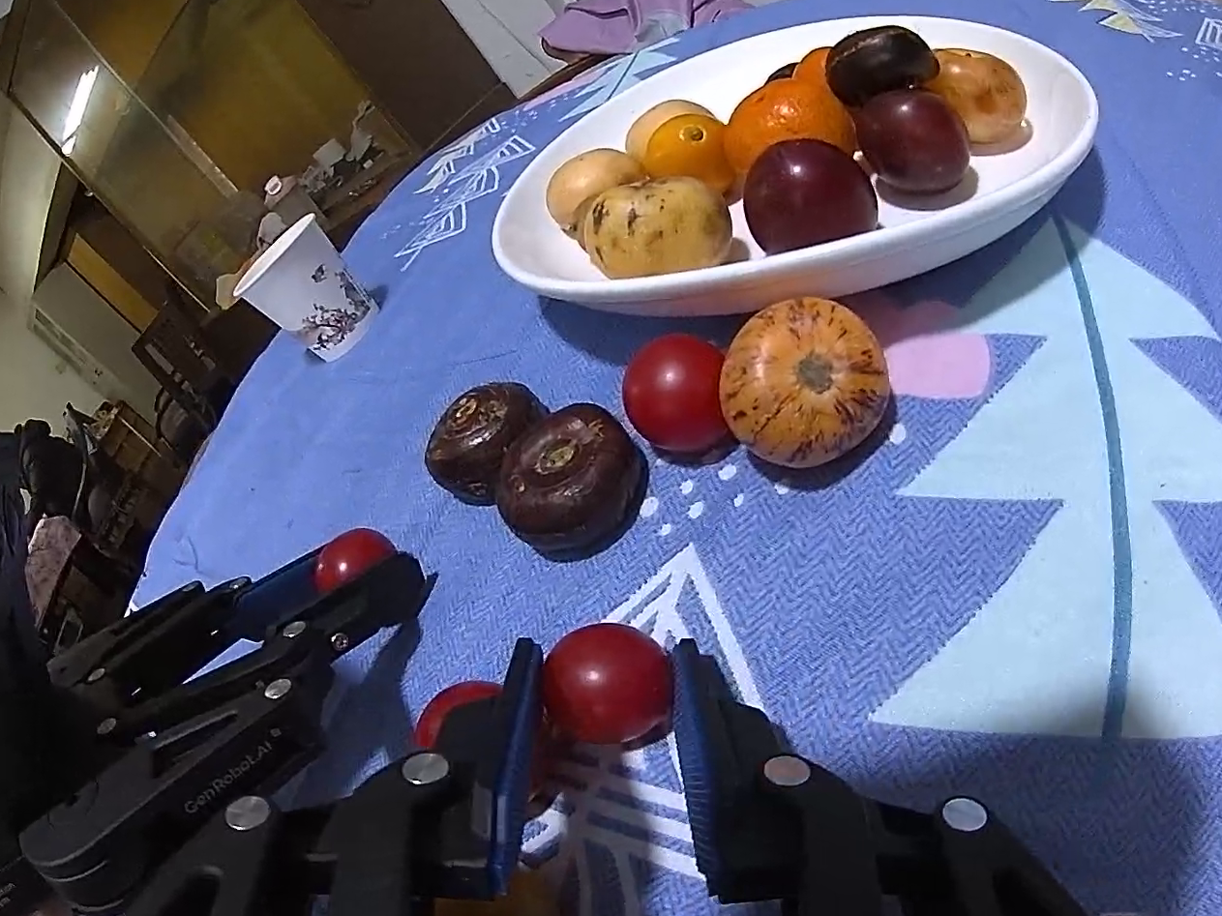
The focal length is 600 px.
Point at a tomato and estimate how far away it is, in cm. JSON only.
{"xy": [671, 378], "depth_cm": 14.6}
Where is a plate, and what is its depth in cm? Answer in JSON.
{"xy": [1010, 191], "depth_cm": 10.3}
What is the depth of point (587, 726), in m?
0.115
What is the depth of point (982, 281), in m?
0.140
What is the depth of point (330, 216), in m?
1.139
